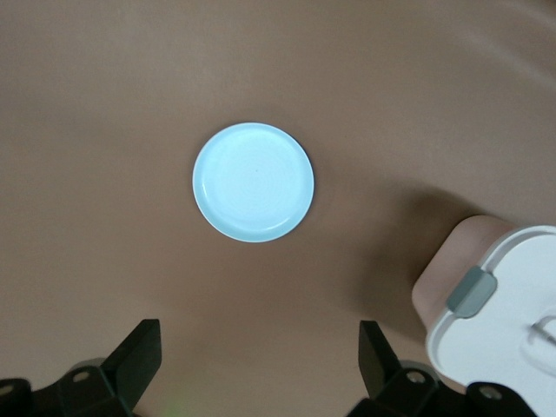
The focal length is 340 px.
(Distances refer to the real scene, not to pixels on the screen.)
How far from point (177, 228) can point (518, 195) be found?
556 millimetres

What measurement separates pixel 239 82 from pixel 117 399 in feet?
1.550

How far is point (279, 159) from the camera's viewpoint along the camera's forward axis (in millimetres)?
519

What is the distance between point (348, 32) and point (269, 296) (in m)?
0.435

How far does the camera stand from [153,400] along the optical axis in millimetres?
655

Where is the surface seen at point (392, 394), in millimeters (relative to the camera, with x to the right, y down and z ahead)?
(32, 52, 96)

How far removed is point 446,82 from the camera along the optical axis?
492 mm

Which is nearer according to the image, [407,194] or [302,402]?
[407,194]

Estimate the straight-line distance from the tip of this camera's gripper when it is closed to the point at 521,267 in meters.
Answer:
0.387

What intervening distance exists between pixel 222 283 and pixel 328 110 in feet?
1.100

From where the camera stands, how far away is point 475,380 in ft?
1.484

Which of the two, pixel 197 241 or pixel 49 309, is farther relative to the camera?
pixel 49 309

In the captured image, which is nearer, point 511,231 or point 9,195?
point 511,231

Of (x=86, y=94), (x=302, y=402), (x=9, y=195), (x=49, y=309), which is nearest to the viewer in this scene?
(x=86, y=94)

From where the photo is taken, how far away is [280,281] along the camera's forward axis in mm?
582

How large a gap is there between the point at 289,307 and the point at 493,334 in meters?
0.307

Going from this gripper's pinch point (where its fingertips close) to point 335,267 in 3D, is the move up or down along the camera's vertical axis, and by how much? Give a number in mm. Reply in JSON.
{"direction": "down", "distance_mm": 31}

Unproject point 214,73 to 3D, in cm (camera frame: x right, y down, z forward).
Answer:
(-9.8, -20.3, 49.1)

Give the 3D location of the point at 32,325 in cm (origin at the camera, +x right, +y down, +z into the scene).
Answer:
(-45.5, 20.7, 61.1)

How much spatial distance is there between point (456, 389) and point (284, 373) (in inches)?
12.99

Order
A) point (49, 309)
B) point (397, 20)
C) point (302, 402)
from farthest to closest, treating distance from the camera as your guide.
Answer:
point (302, 402), point (49, 309), point (397, 20)

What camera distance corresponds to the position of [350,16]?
0.469 metres

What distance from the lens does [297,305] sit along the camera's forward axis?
59.5 cm

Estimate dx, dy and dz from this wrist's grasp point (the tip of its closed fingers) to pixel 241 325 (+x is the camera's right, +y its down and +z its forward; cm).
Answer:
(-6.0, 14.2, 44.3)

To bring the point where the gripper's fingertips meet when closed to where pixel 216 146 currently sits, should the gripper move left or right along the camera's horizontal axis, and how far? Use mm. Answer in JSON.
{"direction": "left", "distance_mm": 86}

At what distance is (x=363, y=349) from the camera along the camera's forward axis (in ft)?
0.469

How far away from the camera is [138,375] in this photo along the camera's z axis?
0.128 metres
